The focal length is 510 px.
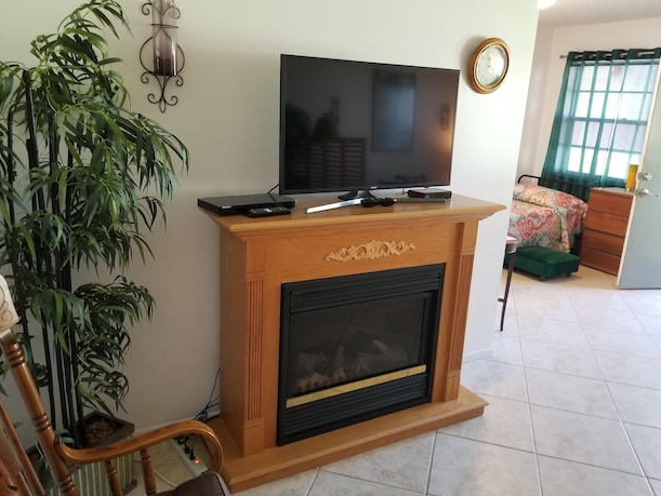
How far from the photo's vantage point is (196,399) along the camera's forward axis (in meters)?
2.25

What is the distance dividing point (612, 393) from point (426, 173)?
1.64 metres

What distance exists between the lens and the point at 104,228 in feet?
5.10

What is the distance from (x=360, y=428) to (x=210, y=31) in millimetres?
1738

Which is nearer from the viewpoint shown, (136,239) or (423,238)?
(136,239)

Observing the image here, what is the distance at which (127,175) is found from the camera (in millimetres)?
1374

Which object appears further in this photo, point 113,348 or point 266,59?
point 266,59

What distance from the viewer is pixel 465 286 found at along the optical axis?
2.36m

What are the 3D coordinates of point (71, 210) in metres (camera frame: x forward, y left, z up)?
(1.48, 0.76, 0.11)

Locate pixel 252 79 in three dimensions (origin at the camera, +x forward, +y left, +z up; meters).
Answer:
(2.01, 0.31, 0.67)

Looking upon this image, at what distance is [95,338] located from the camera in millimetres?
1570

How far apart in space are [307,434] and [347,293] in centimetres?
64

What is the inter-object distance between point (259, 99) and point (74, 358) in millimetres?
1172

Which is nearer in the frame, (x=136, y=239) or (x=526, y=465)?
(x=136, y=239)

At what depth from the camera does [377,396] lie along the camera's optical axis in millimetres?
2304

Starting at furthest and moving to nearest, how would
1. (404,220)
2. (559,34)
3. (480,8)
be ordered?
(559,34)
(480,8)
(404,220)

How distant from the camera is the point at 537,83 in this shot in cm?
574

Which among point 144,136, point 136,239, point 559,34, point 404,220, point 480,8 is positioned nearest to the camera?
point 144,136

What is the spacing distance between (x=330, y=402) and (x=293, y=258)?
0.71 meters

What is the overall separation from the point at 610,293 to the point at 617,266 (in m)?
0.61

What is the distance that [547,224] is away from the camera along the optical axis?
490cm

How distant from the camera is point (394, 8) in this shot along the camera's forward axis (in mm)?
2229

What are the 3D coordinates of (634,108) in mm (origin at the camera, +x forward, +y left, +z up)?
(5094, -3037, 1395)
